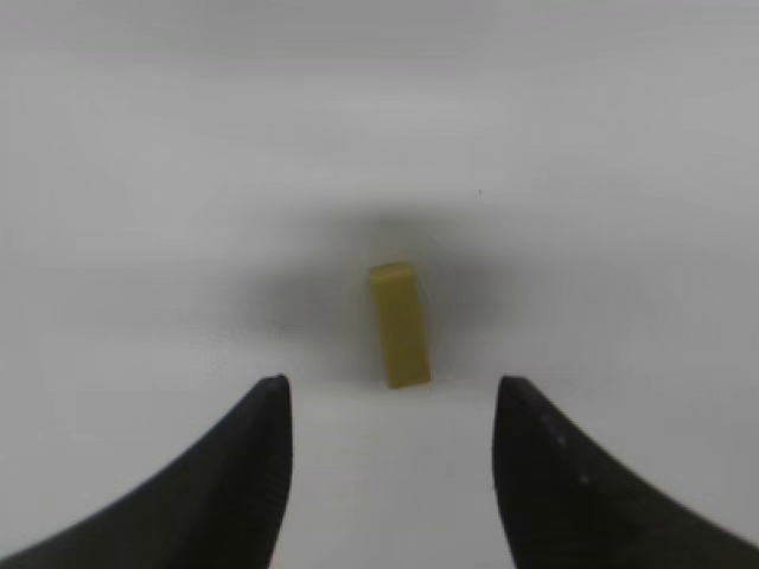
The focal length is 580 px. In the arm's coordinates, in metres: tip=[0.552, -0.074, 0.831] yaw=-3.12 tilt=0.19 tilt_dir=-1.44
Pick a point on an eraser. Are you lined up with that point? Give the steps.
Eraser: pixel (400, 324)
Going straight down, the gripper lands at: (393, 362)
Offset right in the image ≈ 0.002 m
Offset up in the image ≈ 0.011 m
Image right, in the arm's axes = (cos(yaw), sin(yaw)) = (cos(-3.12), sin(-3.12)) = (-1.000, -0.022)
Image up, in the arm's axes = (-sin(yaw), cos(yaw)) = (0.022, -1.000)
Move = offset right × image right + offset up × image up = 0.002 × (-1.000, -0.022) + 0.011 × (0.022, -1.000) = (-0.002, -0.011) m
New position = tip + move = (0.552, -0.074) + (-0.002, -0.011) = (0.550, -0.085) m
Distance to move = √((-0.002)² + (-0.011)²) = 0.011 m
Lined up (within 0.02 m)? 0.011 < 0.02, so yes
